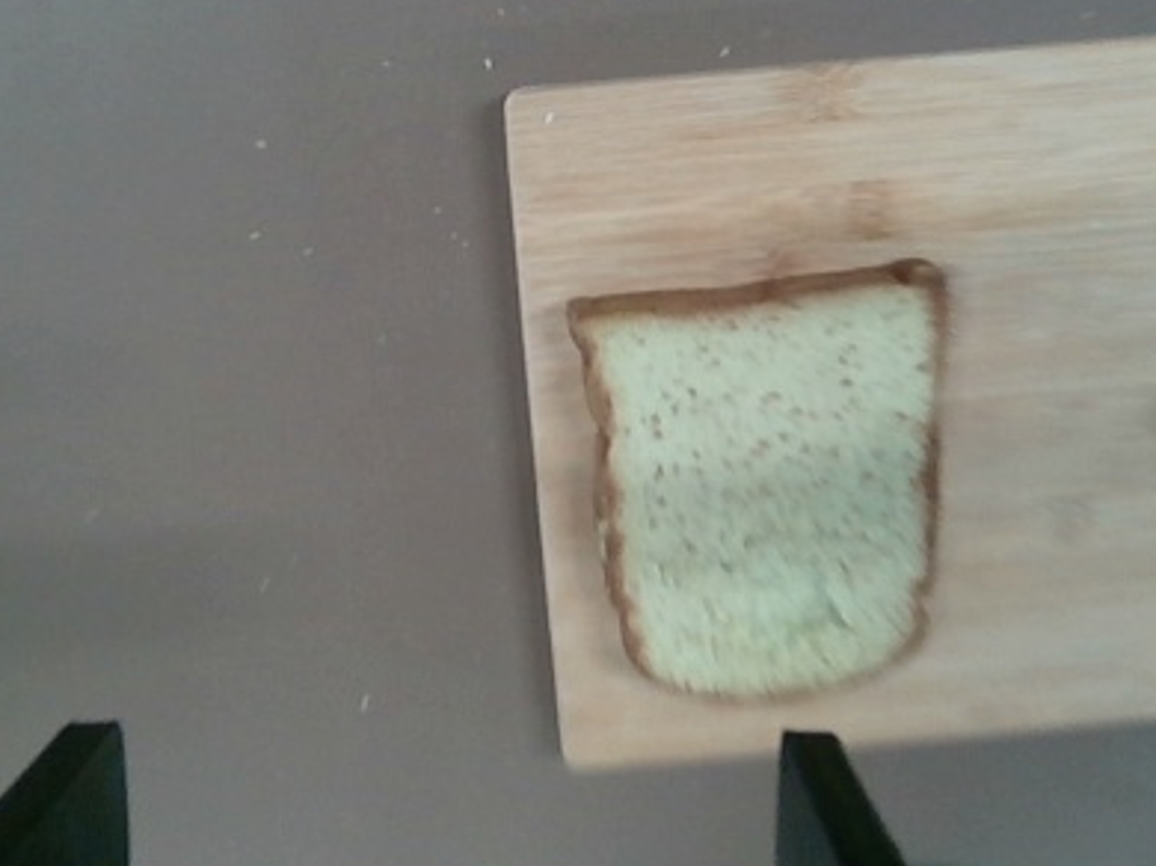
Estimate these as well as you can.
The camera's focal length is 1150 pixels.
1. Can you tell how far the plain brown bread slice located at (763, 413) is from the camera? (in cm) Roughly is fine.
~37 cm
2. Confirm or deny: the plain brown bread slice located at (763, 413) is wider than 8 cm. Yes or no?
yes
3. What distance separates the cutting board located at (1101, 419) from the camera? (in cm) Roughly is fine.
~38 cm
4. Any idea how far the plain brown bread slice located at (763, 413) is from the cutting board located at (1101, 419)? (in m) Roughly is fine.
~0.12 m
